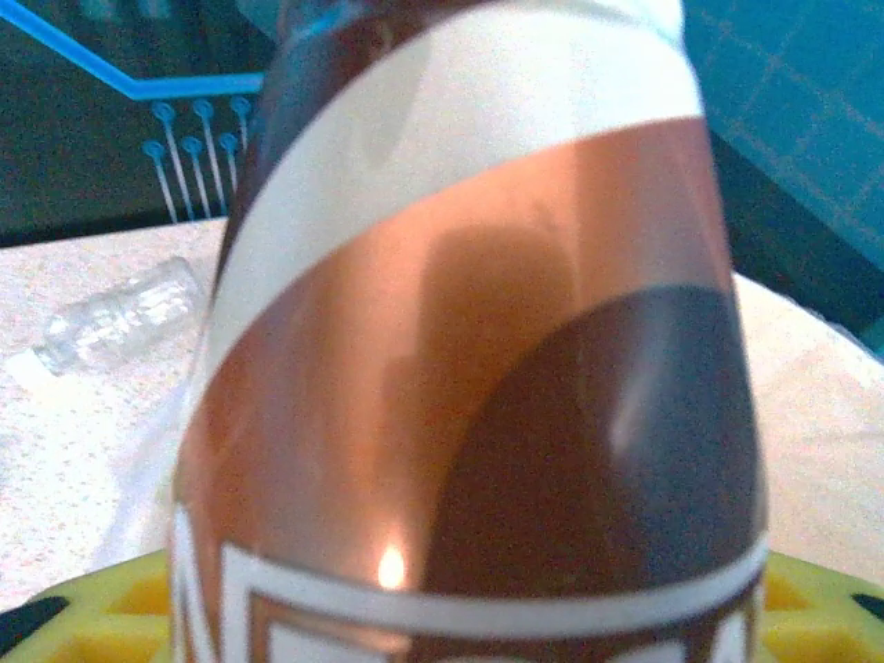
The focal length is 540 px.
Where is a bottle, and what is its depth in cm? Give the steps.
Location: (102, 330)
Endpoints: (104, 291), (133, 355)
Apparent span = √((133 - 104)² + (355 - 291)²) = 70 px
Actual span ≈ 6.0 cm
Distance = focal length · actual span / apparent span = 540 · 6.0 / 70 = 46.3 cm
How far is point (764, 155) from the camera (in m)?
0.28
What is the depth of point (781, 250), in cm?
28.3
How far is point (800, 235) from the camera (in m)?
0.27
